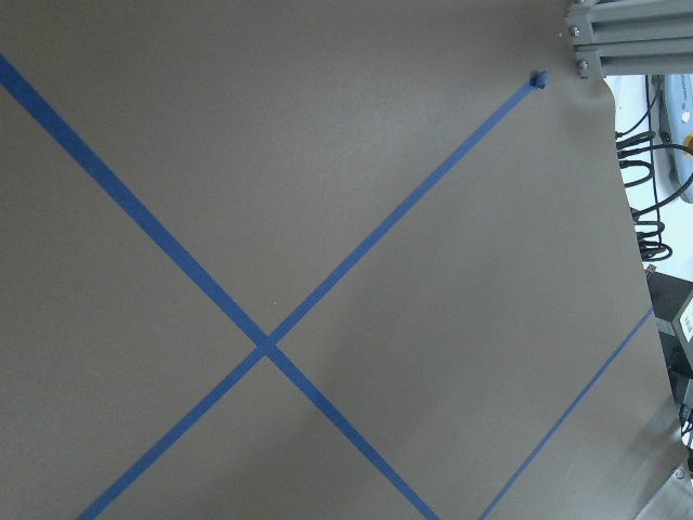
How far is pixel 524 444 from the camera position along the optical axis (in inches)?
23.38

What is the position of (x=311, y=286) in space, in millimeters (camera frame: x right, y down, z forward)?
(-26, 17, 373)

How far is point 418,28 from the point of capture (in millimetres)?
363

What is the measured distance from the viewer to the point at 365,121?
360 mm

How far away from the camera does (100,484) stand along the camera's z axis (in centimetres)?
32.5

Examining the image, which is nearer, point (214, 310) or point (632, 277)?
point (214, 310)

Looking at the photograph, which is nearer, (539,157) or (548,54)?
(548,54)

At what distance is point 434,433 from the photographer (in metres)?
0.497

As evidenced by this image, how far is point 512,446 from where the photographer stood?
58.2cm

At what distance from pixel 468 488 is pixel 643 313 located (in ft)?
1.109

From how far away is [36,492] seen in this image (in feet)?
0.998

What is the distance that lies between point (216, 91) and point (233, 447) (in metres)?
0.250

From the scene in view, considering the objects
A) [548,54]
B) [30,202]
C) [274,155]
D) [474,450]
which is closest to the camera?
[30,202]

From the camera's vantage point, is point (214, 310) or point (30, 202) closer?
point (30, 202)

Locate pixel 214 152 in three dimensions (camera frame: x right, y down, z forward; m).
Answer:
(-0.081, -0.068, 0.308)

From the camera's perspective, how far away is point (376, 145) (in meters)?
0.370

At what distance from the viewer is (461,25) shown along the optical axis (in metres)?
0.383

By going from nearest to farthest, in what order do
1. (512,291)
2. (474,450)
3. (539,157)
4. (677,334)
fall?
(539,157) → (512,291) → (474,450) → (677,334)

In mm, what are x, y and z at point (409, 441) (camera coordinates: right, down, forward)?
(60, 170, 480)

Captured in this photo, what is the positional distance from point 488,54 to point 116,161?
0.295 meters

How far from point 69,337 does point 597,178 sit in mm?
504

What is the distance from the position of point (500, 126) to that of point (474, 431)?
1.024 ft

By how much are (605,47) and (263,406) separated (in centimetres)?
40.8
